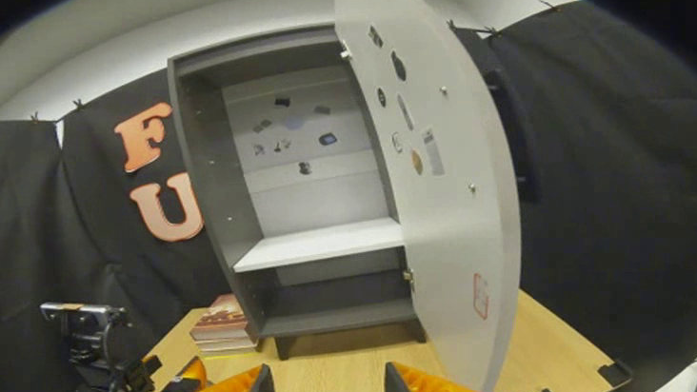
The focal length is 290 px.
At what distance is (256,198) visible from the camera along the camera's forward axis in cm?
91.1

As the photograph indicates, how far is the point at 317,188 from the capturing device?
36.42 inches

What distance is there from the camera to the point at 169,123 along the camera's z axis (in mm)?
931

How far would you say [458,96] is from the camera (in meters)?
0.192

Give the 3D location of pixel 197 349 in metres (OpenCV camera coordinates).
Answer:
(-0.448, 0.489, 0.644)

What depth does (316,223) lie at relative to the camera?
93.8 centimetres

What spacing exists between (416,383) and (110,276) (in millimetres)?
1393

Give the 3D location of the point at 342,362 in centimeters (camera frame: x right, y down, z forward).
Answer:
(-0.7, 43.9, 57.6)

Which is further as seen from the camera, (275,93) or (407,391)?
(275,93)

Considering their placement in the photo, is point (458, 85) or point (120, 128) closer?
point (458, 85)

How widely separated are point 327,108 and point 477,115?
778 mm

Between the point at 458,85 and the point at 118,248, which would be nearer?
the point at 458,85

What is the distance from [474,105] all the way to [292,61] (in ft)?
2.338

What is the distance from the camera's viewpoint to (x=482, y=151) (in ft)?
0.618

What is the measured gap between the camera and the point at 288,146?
35.43 inches

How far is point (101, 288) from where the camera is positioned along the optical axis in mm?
891

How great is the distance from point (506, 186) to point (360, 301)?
2.219ft
